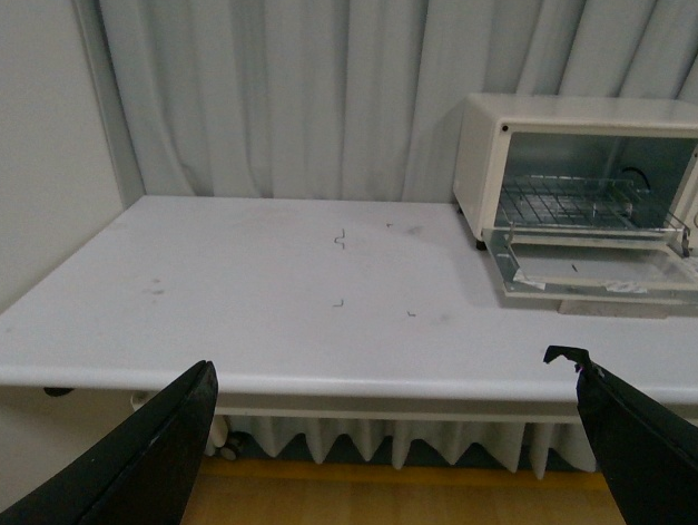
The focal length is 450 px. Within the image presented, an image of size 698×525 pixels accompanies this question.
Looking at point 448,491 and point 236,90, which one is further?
point 448,491

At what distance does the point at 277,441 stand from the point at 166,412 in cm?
94.2

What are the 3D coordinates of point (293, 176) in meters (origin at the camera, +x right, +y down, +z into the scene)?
(-0.100, -0.154, 0.805)

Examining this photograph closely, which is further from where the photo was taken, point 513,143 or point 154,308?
point 513,143

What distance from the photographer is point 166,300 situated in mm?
562

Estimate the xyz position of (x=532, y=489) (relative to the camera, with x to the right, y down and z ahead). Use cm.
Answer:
(38.7, 47.9, 92.1)

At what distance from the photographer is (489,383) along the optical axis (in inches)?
17.51

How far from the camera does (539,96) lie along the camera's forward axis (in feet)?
2.309

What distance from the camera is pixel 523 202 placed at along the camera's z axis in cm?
71.3

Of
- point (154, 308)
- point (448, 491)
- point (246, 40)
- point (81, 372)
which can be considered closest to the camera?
point (81, 372)

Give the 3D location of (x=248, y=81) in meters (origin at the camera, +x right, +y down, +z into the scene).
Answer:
(-0.164, -0.295, 0.729)

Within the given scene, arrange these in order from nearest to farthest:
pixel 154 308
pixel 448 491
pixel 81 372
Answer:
pixel 81 372 → pixel 154 308 → pixel 448 491

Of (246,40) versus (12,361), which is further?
(246,40)

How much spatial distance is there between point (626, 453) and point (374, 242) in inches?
25.07

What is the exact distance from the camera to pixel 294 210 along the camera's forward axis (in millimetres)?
826

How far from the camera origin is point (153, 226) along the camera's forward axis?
760 mm

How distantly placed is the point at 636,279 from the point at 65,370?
678 mm

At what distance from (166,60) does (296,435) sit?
765mm

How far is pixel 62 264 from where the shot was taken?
2.054 feet

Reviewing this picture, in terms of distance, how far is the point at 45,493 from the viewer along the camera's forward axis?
62mm

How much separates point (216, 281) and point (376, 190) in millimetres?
342

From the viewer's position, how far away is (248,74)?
0.723 metres

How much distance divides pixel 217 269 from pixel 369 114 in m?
0.353
